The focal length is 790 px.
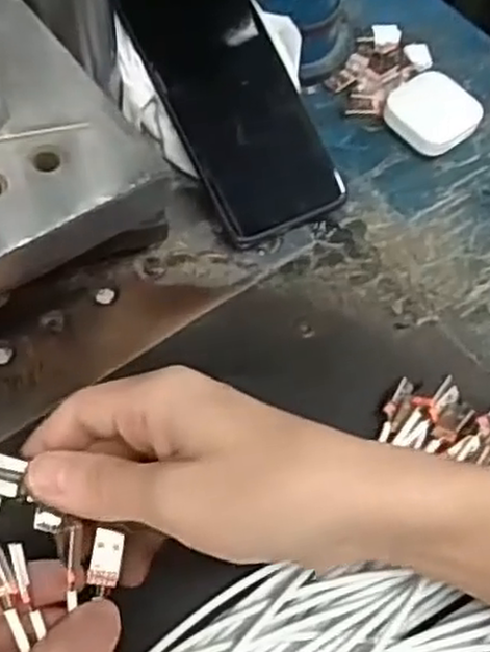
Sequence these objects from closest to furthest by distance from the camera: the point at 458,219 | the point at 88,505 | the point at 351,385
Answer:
1. the point at 88,505
2. the point at 351,385
3. the point at 458,219

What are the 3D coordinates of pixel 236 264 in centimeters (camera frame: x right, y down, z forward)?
(-0.4, -3.4, 42.8)

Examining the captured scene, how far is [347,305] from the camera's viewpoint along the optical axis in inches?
16.54

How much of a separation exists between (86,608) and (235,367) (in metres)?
0.149

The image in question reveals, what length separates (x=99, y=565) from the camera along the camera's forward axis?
306 mm

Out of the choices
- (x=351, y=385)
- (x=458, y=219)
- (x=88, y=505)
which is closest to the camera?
(x=88, y=505)

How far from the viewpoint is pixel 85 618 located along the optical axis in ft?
0.949

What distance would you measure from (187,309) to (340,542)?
0.572 feet

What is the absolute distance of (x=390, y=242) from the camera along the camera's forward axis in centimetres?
44.0

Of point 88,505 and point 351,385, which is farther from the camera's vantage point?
point 351,385

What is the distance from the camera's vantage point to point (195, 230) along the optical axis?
0.437 metres

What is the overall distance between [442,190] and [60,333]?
0.235 meters

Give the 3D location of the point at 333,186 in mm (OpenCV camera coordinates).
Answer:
(52, -81, 457)

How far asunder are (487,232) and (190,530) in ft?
0.884

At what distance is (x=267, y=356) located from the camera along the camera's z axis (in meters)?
0.408

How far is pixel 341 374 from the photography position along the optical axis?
1.324 feet

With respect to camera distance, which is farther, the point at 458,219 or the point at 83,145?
the point at 458,219

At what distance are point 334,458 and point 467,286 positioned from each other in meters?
0.191

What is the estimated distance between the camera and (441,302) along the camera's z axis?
423mm

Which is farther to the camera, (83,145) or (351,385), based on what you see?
(351,385)

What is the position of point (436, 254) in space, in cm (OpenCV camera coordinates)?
(10.7, -4.0, 43.9)

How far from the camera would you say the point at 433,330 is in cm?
41.6

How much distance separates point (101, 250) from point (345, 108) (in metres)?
0.180
